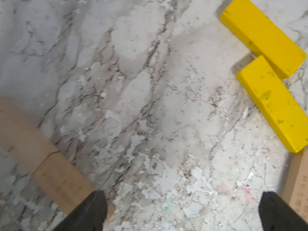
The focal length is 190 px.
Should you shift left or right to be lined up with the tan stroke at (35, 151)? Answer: I'm going with left.
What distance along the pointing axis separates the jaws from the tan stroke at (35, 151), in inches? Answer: I'd say 2.7in.
